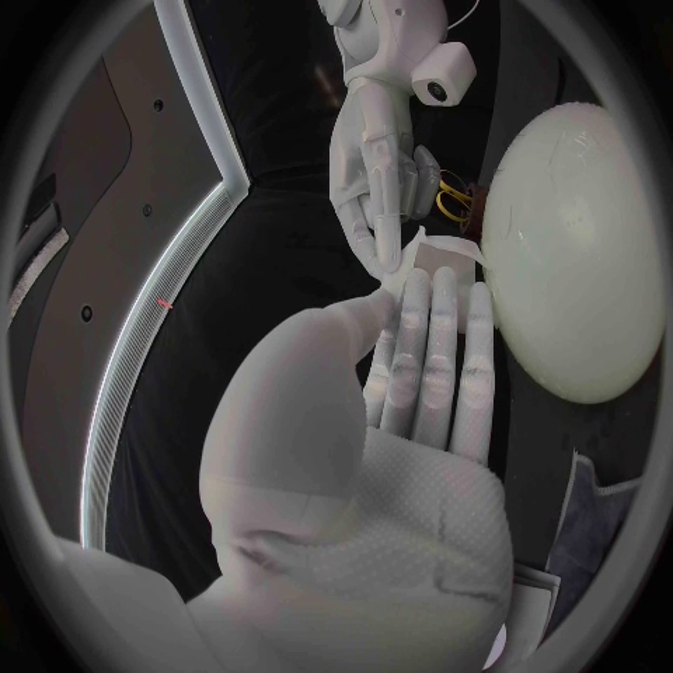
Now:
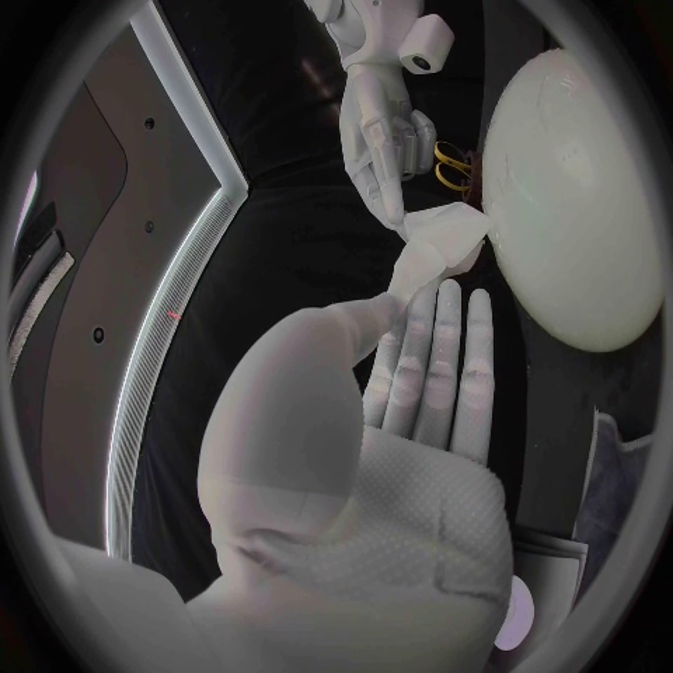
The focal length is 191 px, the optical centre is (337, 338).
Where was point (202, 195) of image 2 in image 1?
[203, 186]
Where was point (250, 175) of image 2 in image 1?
[252, 173]
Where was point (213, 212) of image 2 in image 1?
[212, 205]
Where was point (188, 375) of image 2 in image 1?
[173, 366]
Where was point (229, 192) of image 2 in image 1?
[230, 187]
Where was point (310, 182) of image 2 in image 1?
[311, 189]
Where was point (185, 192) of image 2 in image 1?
[186, 181]
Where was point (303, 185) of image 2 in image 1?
[304, 191]
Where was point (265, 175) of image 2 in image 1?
[268, 176]
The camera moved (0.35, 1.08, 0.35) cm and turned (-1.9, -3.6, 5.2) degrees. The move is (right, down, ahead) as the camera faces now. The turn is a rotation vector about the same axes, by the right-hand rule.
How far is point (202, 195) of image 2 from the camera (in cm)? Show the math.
Match in image 1: (203, 186)
Lens distortion: too large to triangulate
Depth by eye ~ 102.7 cm
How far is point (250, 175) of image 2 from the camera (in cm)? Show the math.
Match in image 1: (252, 173)
Lens distortion: too large to triangulate
Depth by eye ~ 126.3 cm
